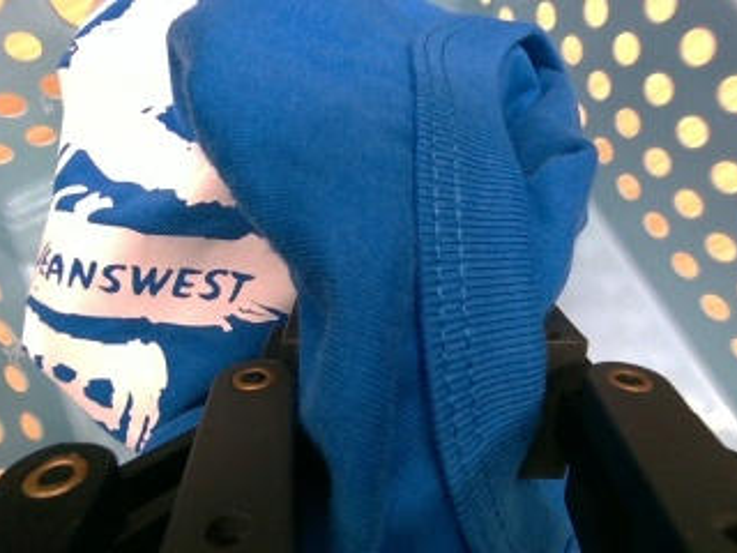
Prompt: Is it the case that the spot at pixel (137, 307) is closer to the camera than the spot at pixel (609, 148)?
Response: yes

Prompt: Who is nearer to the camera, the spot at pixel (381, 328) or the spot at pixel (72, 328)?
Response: spot at pixel (381, 328)

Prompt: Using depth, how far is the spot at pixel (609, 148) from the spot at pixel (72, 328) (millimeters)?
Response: 160

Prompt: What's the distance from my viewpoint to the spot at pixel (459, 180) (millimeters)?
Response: 71

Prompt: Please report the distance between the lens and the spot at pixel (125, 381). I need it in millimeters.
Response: 99

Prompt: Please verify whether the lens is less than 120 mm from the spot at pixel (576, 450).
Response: yes

